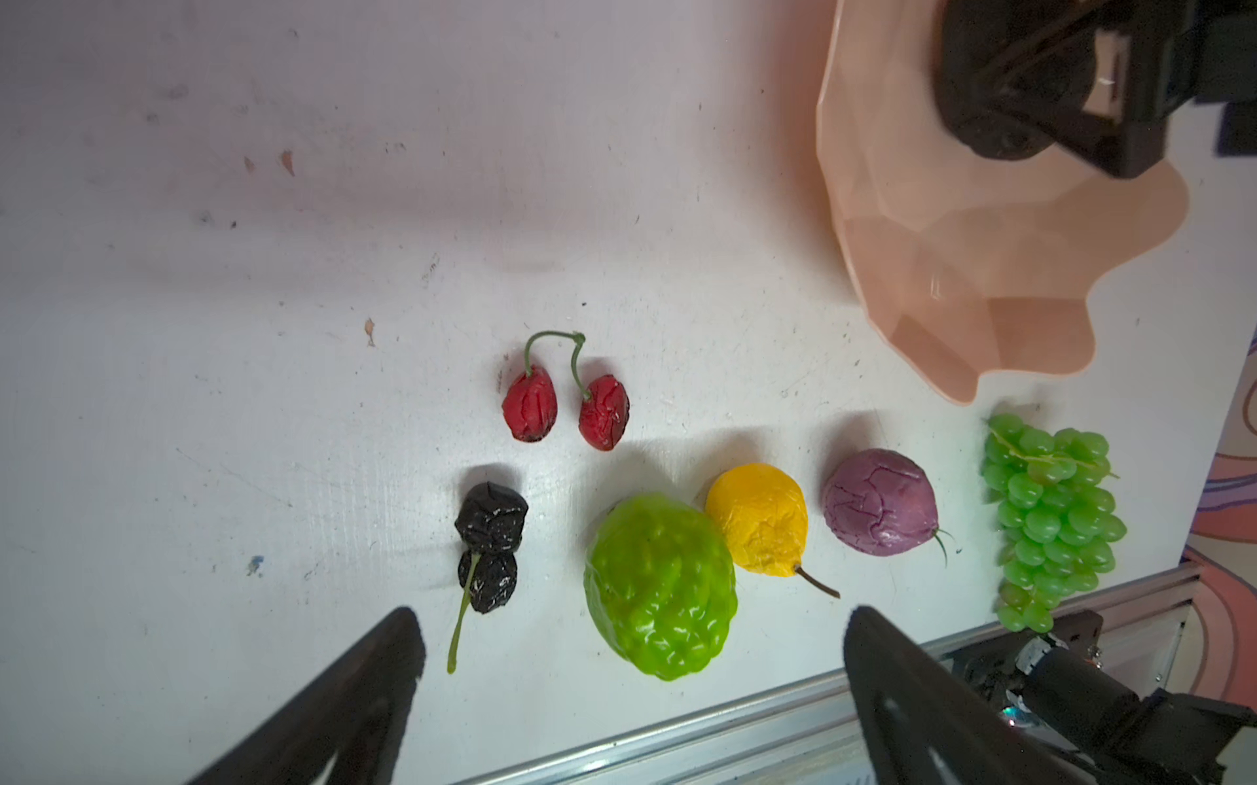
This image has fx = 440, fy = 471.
Of the purple bumpy ball near column 879, row 494 or the bumpy lime-green ball near column 660, row 595, which one would someone be wrong to call the one on the right in this photo?
Answer:
the bumpy lime-green ball
Between the bumpy lime-green ball near column 660, row 595 and the purple bumpy ball near column 879, row 494, which has the larger pixel column number, counting from the image's left edge: the bumpy lime-green ball near column 660, row 595 or the purple bumpy ball near column 879, row 494?
Answer:
the purple bumpy ball
